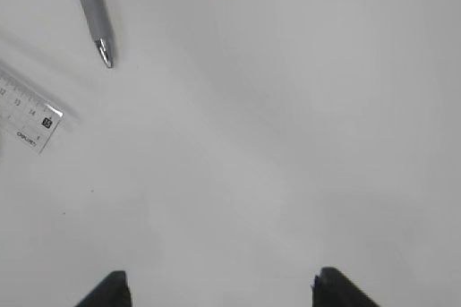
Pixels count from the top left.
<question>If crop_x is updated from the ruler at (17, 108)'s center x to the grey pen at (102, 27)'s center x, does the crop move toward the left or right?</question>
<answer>right</answer>
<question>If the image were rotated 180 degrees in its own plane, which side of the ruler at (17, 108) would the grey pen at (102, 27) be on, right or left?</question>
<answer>left</answer>
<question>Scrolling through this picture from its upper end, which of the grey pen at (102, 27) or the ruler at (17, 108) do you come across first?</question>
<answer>the grey pen</answer>
